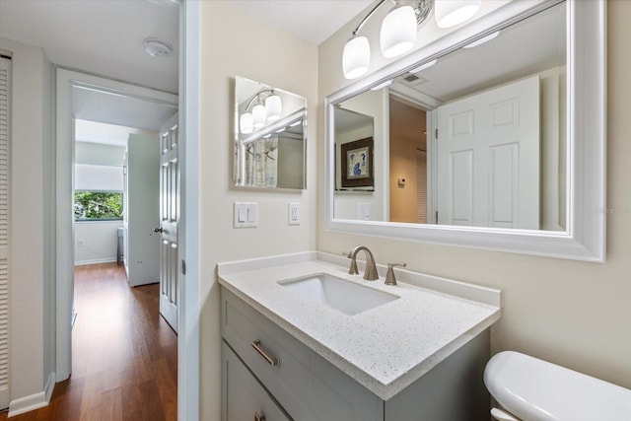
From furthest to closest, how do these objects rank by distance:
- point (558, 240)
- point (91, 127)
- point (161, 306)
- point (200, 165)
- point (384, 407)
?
point (91, 127)
point (161, 306)
point (200, 165)
point (558, 240)
point (384, 407)

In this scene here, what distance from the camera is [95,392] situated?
1.66 m

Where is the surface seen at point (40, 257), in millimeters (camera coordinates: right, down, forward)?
(-1610, 277, 1548)

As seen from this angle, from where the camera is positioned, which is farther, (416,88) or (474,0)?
(416,88)

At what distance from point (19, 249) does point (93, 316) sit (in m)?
1.66

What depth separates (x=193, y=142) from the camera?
113 centimetres

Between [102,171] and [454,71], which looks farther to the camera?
[102,171]

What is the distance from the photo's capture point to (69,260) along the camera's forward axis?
1846mm

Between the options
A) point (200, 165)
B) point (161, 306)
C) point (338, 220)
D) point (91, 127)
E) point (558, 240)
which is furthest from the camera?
point (91, 127)

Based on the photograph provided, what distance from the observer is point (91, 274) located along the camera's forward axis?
4.45 meters

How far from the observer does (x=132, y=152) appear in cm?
370

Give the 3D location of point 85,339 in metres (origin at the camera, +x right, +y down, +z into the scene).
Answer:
(-1.98, 1.11, 2.27)

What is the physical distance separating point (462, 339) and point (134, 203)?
4.30 metres

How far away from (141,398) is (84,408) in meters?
0.29

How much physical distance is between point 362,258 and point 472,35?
968mm

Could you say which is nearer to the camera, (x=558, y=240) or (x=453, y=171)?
(x=558, y=240)

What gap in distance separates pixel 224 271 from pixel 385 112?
105cm

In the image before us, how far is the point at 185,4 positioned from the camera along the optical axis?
1.11m

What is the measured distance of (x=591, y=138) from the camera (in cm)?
67

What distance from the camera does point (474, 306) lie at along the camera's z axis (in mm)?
854

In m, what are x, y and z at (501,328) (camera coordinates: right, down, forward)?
(0.59, 0.38, 0.84)

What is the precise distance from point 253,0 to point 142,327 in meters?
2.82

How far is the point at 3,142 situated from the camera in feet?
4.82
